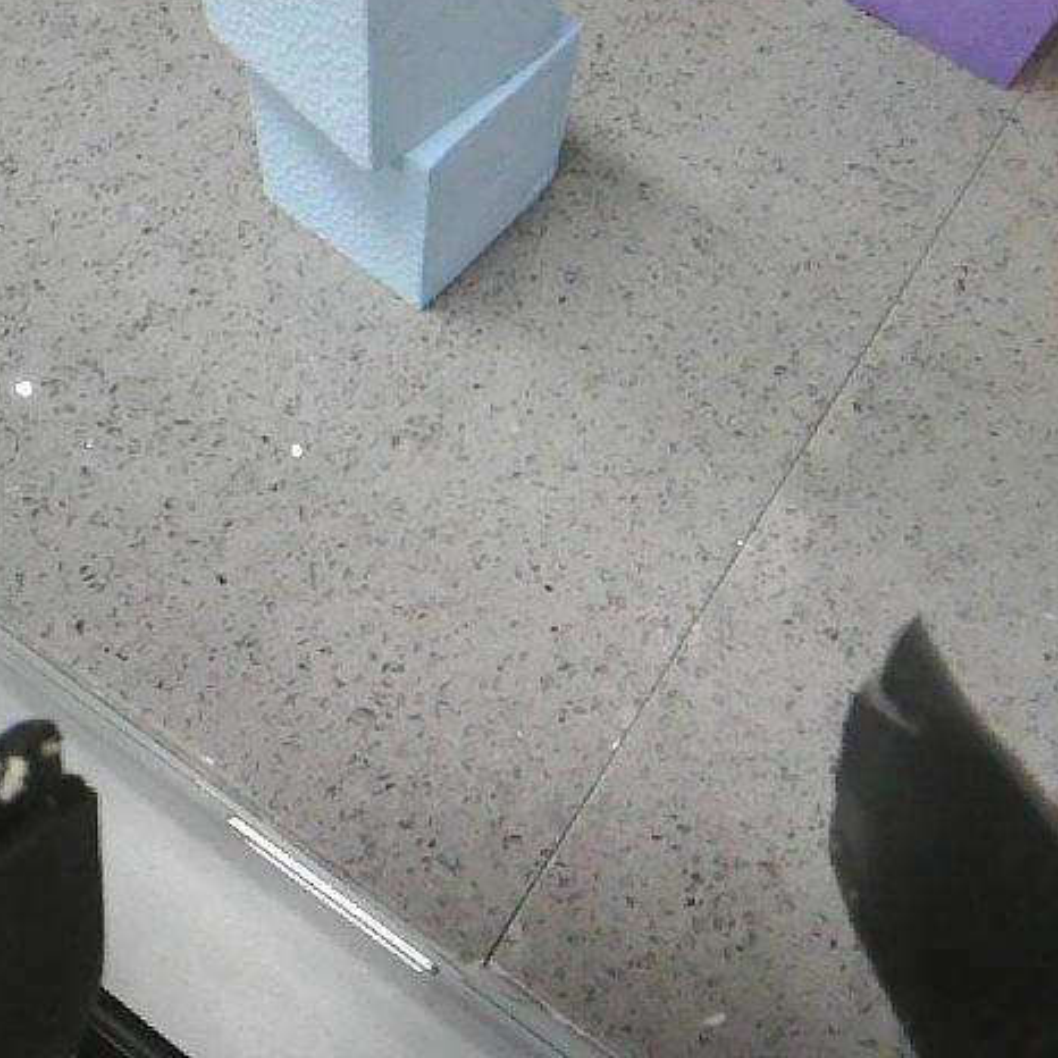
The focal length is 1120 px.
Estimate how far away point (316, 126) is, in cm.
26.1
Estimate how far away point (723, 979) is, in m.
0.244
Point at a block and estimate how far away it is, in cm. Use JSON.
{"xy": [414, 219], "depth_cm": 27.7}
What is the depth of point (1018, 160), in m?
0.345
